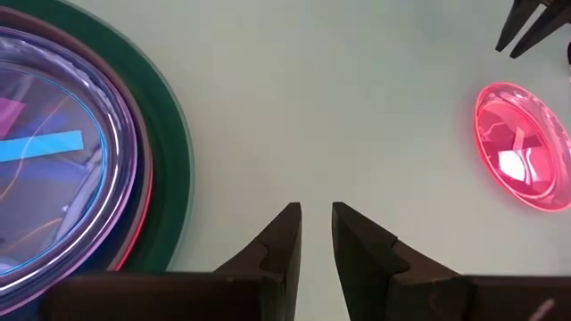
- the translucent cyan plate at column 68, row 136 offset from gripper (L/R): Left: 0.139 m
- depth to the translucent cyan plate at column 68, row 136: 0.167 m
